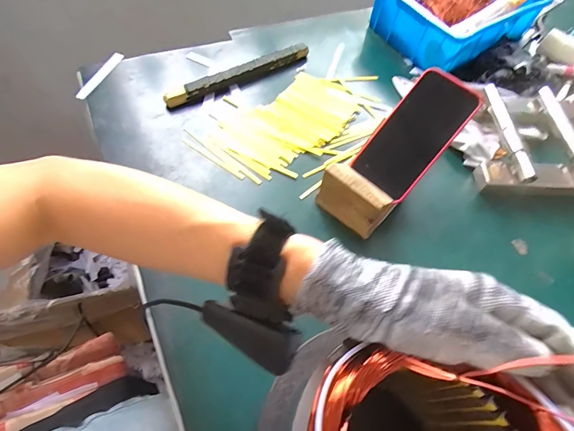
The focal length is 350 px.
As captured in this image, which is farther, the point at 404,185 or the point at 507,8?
the point at 507,8

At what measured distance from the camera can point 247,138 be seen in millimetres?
487

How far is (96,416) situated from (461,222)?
0.56 metres

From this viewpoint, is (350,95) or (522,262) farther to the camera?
(350,95)

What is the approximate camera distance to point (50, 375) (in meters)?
0.51

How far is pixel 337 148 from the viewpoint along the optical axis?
0.51 meters

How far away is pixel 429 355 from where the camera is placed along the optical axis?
0.17 meters

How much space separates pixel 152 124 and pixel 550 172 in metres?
0.57

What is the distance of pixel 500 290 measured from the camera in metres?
0.19

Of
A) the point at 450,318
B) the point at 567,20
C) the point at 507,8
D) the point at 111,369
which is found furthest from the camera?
the point at 567,20

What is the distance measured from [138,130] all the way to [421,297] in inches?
17.17

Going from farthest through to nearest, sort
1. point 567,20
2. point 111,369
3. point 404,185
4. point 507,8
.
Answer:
point 567,20 > point 507,8 > point 111,369 > point 404,185

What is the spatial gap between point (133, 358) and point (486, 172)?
3.215 feet

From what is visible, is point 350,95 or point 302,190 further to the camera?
point 350,95

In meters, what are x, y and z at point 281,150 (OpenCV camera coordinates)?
(-0.008, -0.091, 0.486)

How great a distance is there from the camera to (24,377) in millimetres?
499

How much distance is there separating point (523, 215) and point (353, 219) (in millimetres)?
275

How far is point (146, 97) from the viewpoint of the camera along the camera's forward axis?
20.12 inches

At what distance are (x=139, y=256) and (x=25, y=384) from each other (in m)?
0.43

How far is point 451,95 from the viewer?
0.42m

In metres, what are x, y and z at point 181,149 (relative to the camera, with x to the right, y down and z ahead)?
(-0.144, -0.090, 0.470)

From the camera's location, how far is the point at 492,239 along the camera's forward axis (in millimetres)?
464

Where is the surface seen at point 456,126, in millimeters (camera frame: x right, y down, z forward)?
(204, -108, 418)
